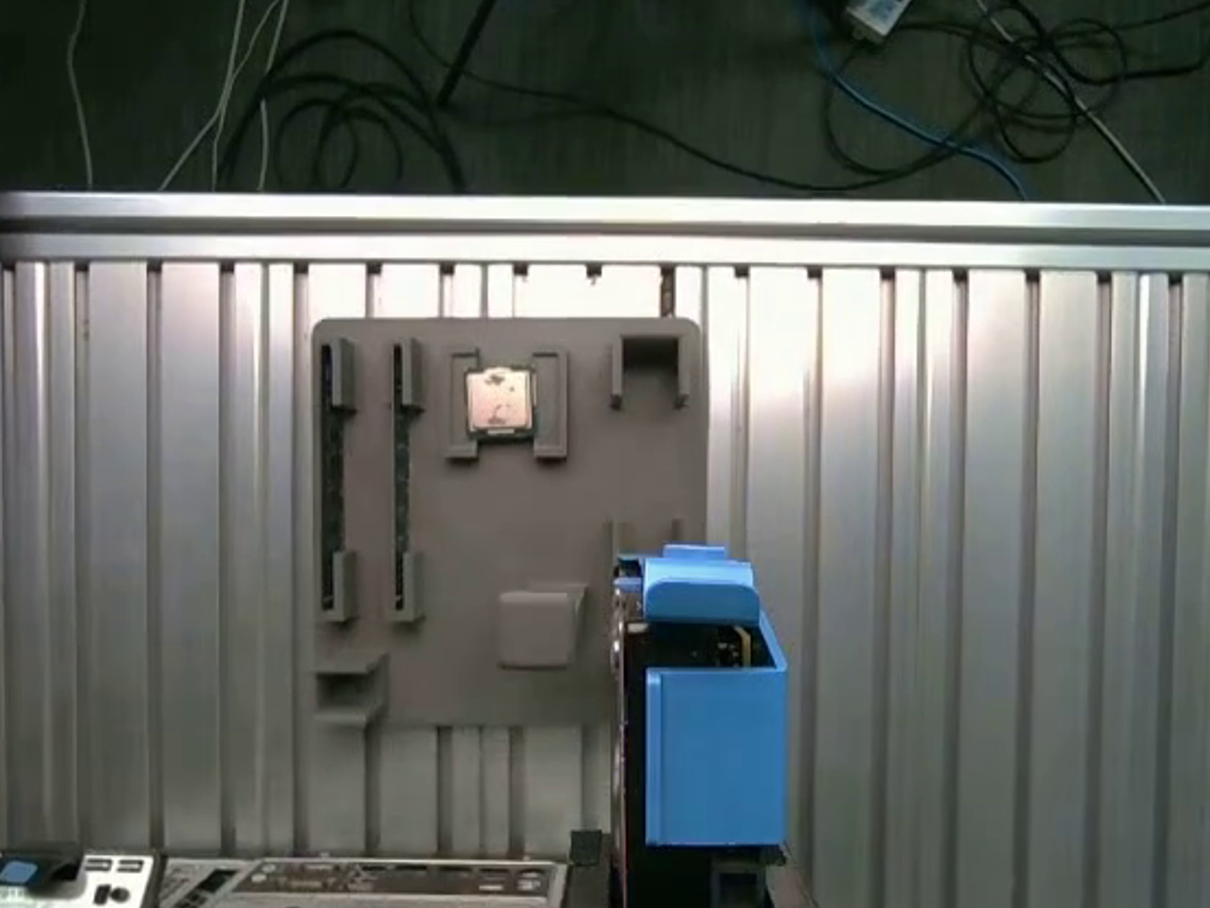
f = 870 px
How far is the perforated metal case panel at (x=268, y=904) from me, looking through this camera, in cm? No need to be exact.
41 centimetres
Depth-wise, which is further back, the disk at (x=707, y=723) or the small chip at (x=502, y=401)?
The small chip
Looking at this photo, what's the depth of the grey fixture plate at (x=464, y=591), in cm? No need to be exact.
46 centimetres
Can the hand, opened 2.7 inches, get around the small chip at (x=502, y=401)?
Yes
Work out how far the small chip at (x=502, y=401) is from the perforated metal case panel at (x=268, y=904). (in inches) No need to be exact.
11 inches
